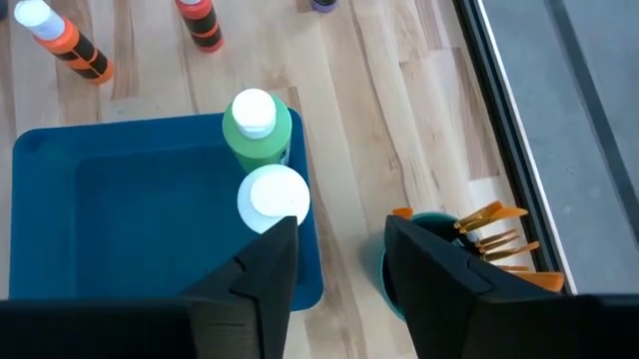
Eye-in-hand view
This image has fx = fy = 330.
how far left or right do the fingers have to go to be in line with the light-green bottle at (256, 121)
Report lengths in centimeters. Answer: left: 5.0 centimeters
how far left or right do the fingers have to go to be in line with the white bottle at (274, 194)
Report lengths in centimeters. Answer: left: 3.7 centimeters
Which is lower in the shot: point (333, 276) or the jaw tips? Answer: point (333, 276)
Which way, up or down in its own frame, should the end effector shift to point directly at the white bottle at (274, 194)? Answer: down
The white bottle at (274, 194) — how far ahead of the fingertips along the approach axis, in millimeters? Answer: around 84 millimeters
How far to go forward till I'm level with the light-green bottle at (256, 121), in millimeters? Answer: around 107 millimeters
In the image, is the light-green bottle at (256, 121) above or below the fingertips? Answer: above
